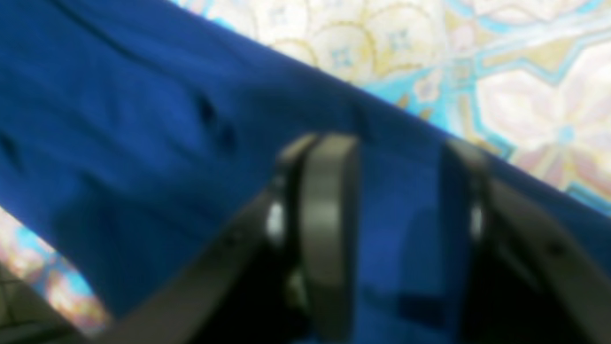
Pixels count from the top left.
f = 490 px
is pixel column 564, row 179 closer than 440mm to the camera
Options: Yes | No
Answer:
Yes
Quick one: depth of pixel column 72, row 269?
Options: 276mm | 141mm
Answer:
276mm
What's the distance to pixel column 153, row 208 from the camera position?
Options: 233mm | 107mm | 50mm
Answer:
233mm
camera distance: pixel column 509, row 174 less than the flat shirt seen at column 88, row 129?
Options: No | Yes
Answer:
Yes
Give the depth of pixel column 247, row 74 relative to the camera.
Options: 228mm | 121mm
Answer:
228mm
What's the depth to pixel column 48, row 142?
Options: 136mm | 254mm | 72mm
Answer:
254mm
Check: pixel column 36, row 149 nearer than 100mm to camera?
Options: No | Yes
Answer:
No
